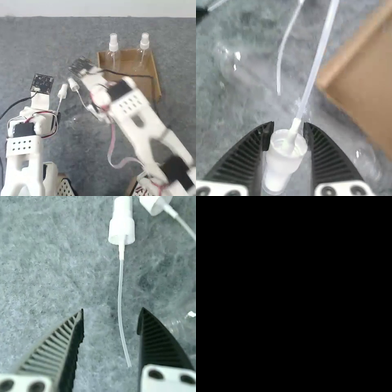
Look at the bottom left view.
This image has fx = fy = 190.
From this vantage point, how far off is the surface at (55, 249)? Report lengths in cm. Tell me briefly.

The camera sees the surface at (55, 249) at a depth of 15.7 cm.

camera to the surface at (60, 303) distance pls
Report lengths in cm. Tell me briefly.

In this image, the depth of the surface at (60, 303) is roughly 15.7 cm.

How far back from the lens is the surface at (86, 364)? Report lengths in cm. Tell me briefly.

The camera sees the surface at (86, 364) at a depth of 15.9 cm.

